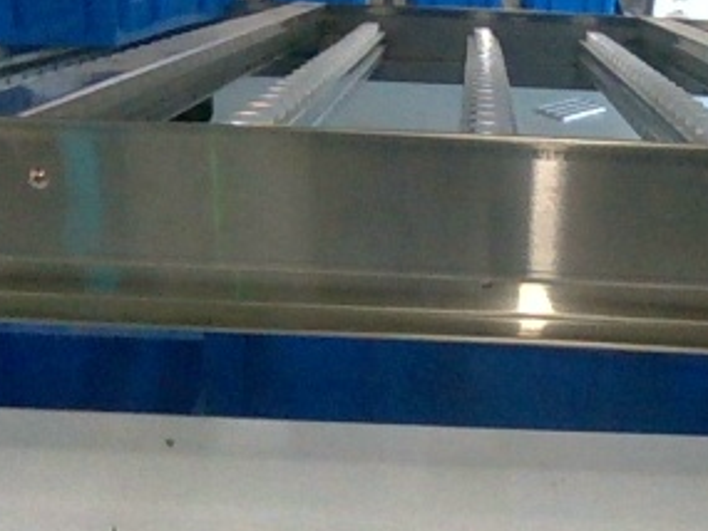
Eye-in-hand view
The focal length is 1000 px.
Q1. How much larger is the depth of pixel 624,90 than that of pixel 309,470? Reply in plain English.
A1. Pixel 624,90 is farther by 0.380 metres.

Q2. Check whether the distance from the camera to pixel 634,465 exceeds 0.8 metres. Return a boolean.
A2. False

Q3. i need the depth for pixel 393,497
Reply in plain English.
A3. The depth is 0.489 metres.

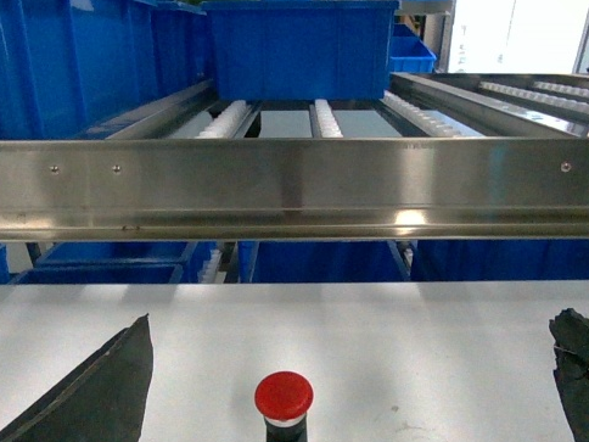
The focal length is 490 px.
Q4. How much larger is the depth of pixel 184,329 than that of the red button at pixel 284,423? Reply in plain English.
A4. Pixel 184,329 is farther by 0.174 metres.

Q5. Check whether the distance from the camera to pixel 268,16 exceeds 0.4 metres. Return a boolean.
A5. True

Q6. i need the depth for pixel 125,127
Reply in plain English.
A6. The depth is 0.531 metres.

